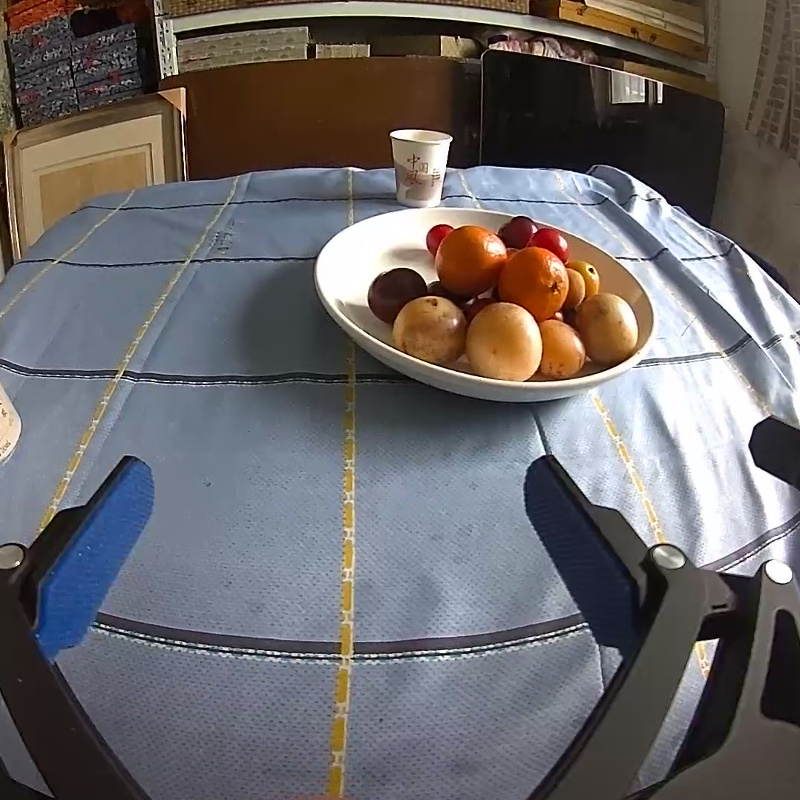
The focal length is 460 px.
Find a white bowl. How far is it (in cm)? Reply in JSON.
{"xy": [344, 284], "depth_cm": 33.9}
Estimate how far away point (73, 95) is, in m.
1.192
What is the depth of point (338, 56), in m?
1.172
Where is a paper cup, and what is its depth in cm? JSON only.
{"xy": [418, 167], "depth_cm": 49.5}
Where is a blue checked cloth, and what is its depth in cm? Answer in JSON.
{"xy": [226, 410], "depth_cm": 26.4}
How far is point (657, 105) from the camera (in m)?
1.071
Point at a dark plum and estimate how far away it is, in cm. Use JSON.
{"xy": [395, 293], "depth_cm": 29.6}
